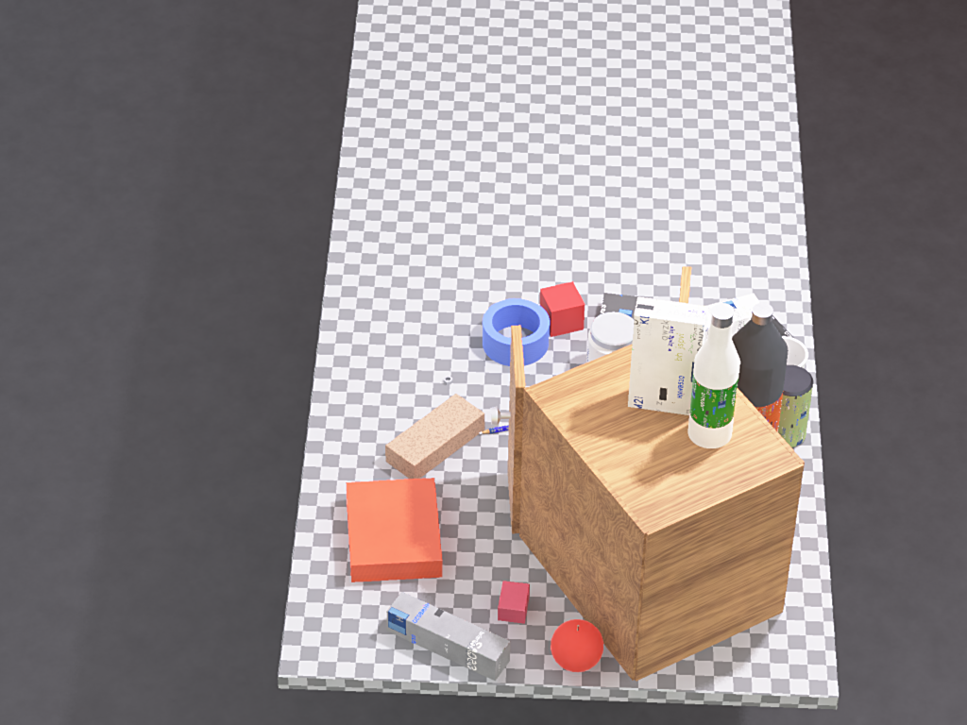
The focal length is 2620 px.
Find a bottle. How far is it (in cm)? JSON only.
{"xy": [715, 382], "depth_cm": 346.9}
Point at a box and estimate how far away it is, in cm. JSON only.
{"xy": [434, 437], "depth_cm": 394.5}
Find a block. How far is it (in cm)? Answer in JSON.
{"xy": [563, 308], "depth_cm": 412.0}
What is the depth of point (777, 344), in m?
3.779
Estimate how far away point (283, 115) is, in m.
5.590
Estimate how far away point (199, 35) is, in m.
5.782
